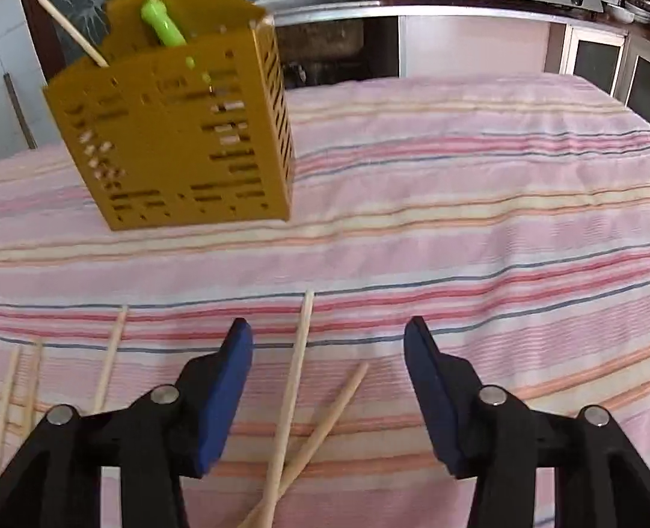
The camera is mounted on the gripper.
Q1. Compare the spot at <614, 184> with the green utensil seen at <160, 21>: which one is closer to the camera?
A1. the green utensil seen at <160, 21>

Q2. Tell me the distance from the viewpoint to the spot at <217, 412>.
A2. 0.083 m

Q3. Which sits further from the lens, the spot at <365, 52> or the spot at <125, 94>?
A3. the spot at <365, 52>

